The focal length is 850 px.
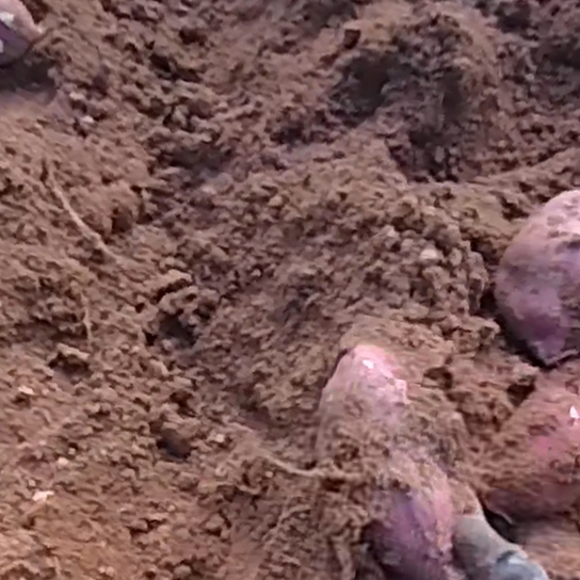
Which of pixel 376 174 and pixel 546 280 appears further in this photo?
pixel 376 174

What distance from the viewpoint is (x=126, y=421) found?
833mm

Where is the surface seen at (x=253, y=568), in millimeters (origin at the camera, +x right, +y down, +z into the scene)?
(-32, 243, 721)

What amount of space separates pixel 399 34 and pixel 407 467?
70.6 centimetres

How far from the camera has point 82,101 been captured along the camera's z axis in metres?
1.06

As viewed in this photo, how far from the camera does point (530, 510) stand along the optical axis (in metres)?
0.61

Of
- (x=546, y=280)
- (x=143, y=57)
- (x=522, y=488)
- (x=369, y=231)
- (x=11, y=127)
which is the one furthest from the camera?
(x=143, y=57)

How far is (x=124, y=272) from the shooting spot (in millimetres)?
928

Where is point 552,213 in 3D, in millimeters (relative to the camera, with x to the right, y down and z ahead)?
(231, -64, 787)

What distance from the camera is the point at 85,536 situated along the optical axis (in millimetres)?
749

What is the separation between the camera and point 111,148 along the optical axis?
1.04 metres

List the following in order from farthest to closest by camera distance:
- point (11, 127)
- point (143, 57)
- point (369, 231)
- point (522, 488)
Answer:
point (143, 57)
point (11, 127)
point (369, 231)
point (522, 488)

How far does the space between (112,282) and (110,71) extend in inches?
12.60

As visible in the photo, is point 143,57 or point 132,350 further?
point 143,57

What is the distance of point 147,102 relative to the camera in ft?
3.63

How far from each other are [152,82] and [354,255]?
0.46 meters

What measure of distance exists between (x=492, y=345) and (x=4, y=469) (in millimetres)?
467

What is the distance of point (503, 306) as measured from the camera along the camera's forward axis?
2.506 ft

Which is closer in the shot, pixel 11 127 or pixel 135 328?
pixel 135 328

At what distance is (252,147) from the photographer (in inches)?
38.89

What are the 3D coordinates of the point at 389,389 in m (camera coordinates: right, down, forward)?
(0.044, 0.045, 0.380)

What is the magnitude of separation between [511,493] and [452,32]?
54.0 cm

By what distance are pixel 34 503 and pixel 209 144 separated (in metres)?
0.47
